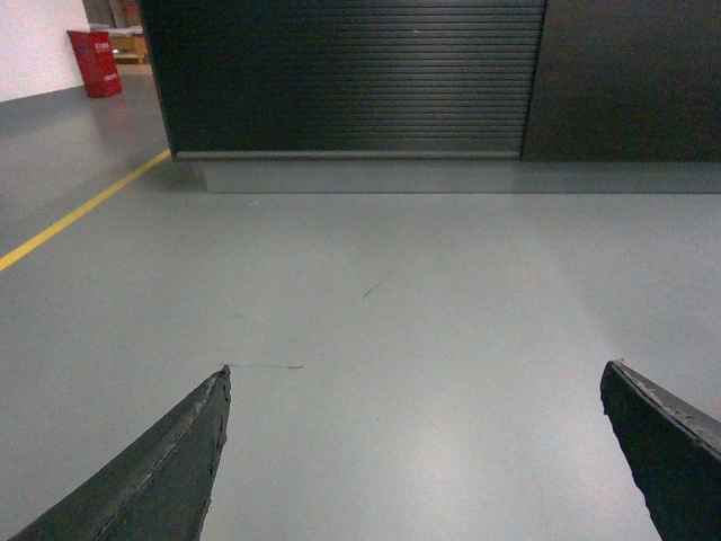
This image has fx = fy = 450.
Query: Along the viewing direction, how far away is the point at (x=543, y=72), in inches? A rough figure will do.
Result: 61 inches
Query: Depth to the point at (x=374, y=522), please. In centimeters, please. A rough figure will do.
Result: 69 centimeters
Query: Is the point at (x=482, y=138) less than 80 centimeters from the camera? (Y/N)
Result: N
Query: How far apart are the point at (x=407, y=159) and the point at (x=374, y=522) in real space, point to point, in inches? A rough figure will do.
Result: 53 inches
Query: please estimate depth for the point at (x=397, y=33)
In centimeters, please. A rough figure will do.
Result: 153 centimeters
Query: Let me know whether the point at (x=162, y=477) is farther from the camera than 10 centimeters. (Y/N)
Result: N
